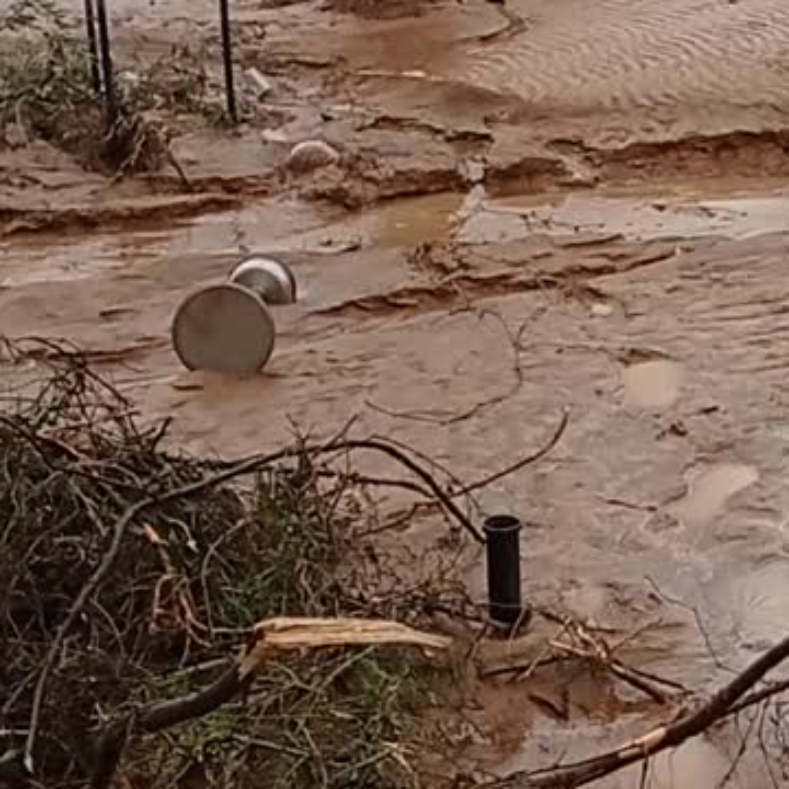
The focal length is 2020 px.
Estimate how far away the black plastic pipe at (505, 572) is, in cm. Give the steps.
Endpoints: (502, 514), (505, 630)
Actual size ≈ 31.3 cm
Apparent size = √((505 - 502)² + (630 - 514)²) = 116 px
Depth = focal length · actual size / apparent size = 2020 · 31.3 / 116 = 545.1 cm
